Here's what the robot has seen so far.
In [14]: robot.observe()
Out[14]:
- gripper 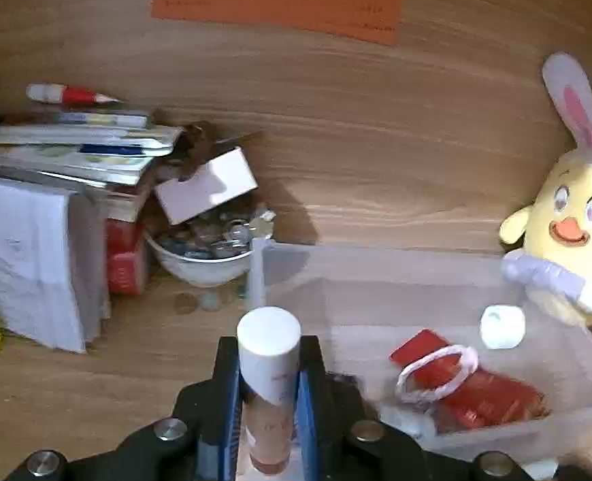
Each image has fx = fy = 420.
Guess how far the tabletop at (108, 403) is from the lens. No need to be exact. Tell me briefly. It's roughly 246 mm from the lens.
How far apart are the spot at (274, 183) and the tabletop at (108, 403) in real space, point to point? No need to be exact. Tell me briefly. Looks like 246 mm.
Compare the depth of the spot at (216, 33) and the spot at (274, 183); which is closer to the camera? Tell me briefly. the spot at (216, 33)
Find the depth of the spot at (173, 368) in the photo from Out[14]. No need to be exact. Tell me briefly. Around 282 mm.
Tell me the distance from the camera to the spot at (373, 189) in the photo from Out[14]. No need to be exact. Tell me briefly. 415 mm.
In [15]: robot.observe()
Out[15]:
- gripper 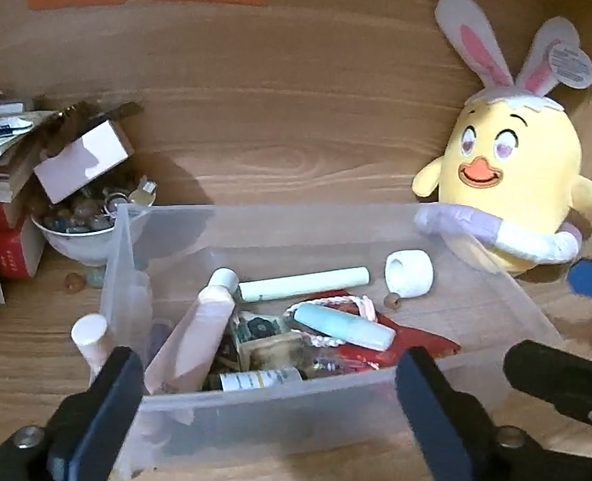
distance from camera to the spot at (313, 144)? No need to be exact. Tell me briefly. It's 411 mm away.
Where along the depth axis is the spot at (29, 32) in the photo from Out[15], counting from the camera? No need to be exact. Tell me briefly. That's 274 mm.
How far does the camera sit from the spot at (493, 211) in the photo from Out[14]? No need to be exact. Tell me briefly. About 450 mm from the camera.
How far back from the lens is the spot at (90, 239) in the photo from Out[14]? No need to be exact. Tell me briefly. About 258 mm from the camera.
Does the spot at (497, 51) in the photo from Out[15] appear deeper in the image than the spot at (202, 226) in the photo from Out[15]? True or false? true
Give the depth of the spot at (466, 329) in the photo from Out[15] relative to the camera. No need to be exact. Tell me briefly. About 310 mm.
